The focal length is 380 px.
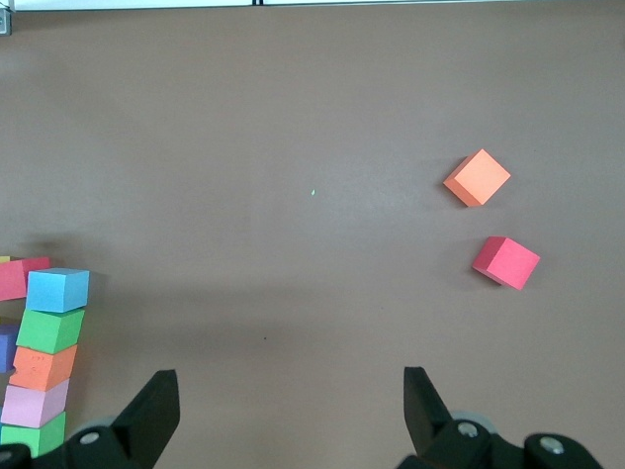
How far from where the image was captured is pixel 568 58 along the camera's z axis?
0.63m

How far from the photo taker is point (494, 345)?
637 mm

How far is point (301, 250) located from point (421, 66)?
1.203 ft

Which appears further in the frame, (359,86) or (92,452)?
(359,86)

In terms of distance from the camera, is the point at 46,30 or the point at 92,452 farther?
the point at 46,30

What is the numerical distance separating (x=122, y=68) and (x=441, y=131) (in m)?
0.55

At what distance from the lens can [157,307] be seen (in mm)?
651

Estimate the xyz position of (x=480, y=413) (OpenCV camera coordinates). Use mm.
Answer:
(284, 303, 639)

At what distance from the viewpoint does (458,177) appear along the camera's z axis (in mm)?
576

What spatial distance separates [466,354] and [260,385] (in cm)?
35.2

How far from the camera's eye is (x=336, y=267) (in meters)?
0.64

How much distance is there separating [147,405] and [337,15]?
670mm

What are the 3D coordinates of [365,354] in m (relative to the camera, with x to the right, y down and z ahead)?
(0.089, 0.202, 0.643)

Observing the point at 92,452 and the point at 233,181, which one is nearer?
the point at 92,452

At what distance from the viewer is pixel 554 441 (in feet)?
0.31

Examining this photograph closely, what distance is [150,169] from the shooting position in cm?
64.8

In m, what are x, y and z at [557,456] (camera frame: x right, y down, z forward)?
(0.059, 0.053, 0.090)

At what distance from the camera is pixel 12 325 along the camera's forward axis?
65.1 centimetres

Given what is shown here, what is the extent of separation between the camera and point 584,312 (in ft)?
2.07

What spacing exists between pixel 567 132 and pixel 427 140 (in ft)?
0.77

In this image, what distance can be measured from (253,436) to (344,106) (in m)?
0.58
